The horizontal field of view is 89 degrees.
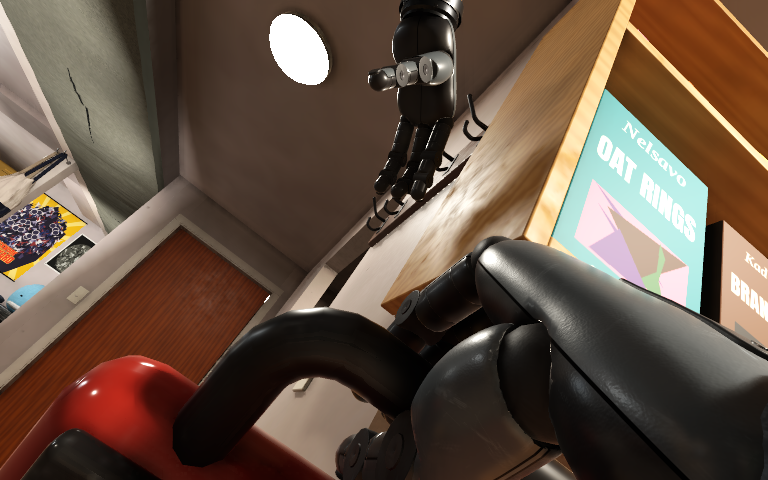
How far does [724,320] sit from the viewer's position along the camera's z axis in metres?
0.350

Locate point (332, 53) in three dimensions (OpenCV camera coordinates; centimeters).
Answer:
(-21.8, -78.9, 166.5)

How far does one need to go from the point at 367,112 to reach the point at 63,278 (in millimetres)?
2518

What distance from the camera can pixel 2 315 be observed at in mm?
3547

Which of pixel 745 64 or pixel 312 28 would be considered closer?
pixel 745 64

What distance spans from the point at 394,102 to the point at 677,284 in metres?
1.511

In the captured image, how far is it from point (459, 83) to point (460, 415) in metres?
1.552

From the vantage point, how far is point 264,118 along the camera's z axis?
2.217m

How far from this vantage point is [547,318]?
0.082 m

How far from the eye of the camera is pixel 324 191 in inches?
96.67

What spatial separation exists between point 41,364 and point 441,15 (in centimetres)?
336.9

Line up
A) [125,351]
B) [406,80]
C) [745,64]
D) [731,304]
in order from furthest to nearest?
[125,351], [745,64], [731,304], [406,80]

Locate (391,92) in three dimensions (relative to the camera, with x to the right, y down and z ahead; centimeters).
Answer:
(3.2, -62.3, 166.2)

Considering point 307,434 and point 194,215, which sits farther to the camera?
point 194,215

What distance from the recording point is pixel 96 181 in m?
3.823

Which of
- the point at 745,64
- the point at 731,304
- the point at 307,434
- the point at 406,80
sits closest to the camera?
the point at 406,80

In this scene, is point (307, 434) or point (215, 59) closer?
point (307, 434)

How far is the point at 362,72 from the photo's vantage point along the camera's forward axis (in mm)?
1660

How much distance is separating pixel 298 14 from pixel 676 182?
5.252ft

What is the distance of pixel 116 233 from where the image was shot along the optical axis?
9.821ft

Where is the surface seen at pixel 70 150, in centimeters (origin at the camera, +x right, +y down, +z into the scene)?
(-283.3, -80.9, 355.7)

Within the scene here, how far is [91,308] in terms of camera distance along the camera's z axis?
9.174 ft

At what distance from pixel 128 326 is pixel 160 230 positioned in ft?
2.487
